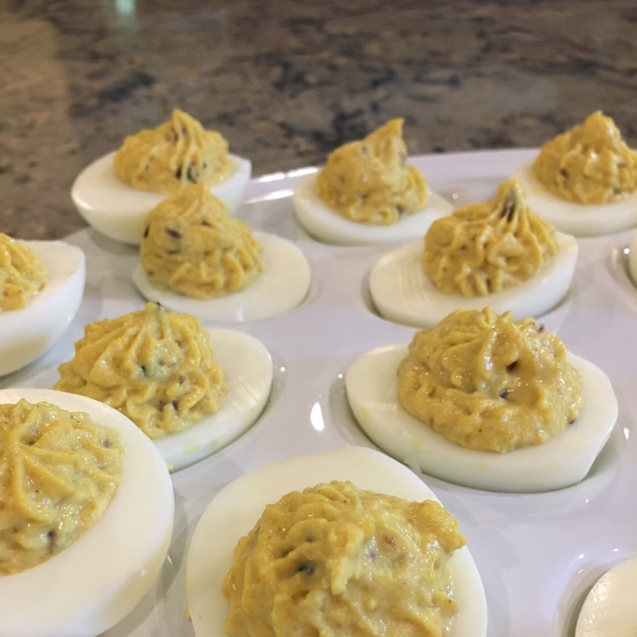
1. Width of the swirled filling peak seen at [489, 380] please. I need it in m. Reply in plain English.
In reality, the swirled filling peak seen at [489, 380] is 0.037 metres wide.
2. Width of the deviled egg seen at [487, 406] please. I need it in m. Reply in plain English.
In reality, the deviled egg seen at [487, 406] is 0.034 metres wide.
3. how long is the egg white half seen at [468, 462] actually, not in the image
I need it in m. Reply in plain English.
The true length of the egg white half seen at [468, 462], not its pixel size, is 0.050 metres.
4. How long is the deviled egg seen at [487, 406] physically in m? Reply in plain English.
The length of the deviled egg seen at [487, 406] is about 0.054 metres.
5. Measure how far the egg white half seen at [468, 462] and the deviled egg seen at [487, 406] are from each other. I need it in m. Reply in plain English.
Taking depth into account, the egg white half seen at [468, 462] and the deviled egg seen at [487, 406] are 0.012 metres apart.
